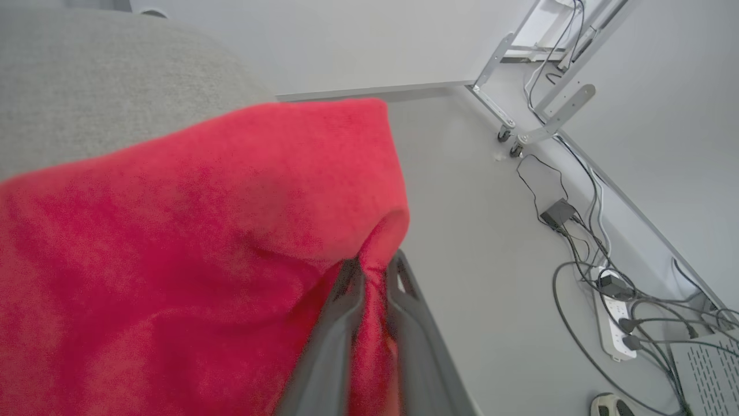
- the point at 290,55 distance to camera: 48.3 centimeters.
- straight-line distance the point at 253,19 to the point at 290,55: 8.1 centimeters.
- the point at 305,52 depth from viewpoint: 49.8 centimeters.
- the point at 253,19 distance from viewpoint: 41.3 centimeters.
